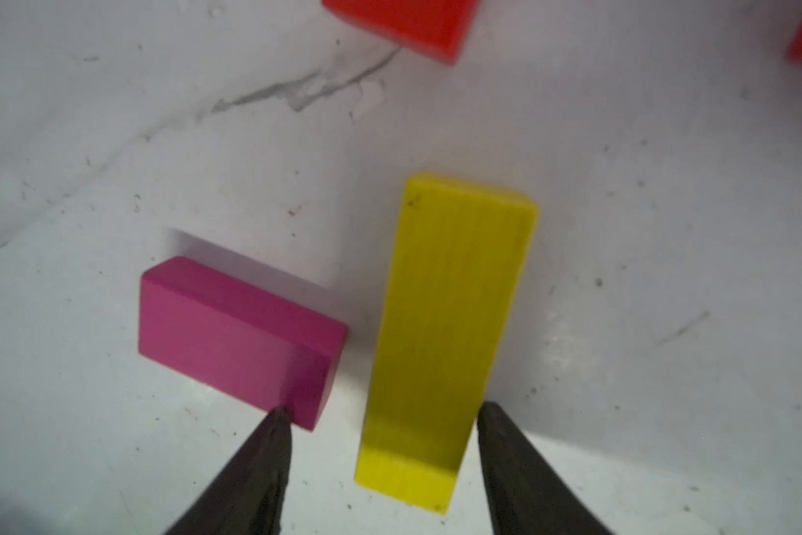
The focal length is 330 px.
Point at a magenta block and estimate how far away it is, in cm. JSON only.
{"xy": [252, 344], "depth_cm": 9.2}
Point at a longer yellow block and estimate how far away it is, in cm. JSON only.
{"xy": [467, 224], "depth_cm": 7.0}
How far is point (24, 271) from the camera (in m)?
0.12
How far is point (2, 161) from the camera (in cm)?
11.2
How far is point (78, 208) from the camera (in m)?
0.11
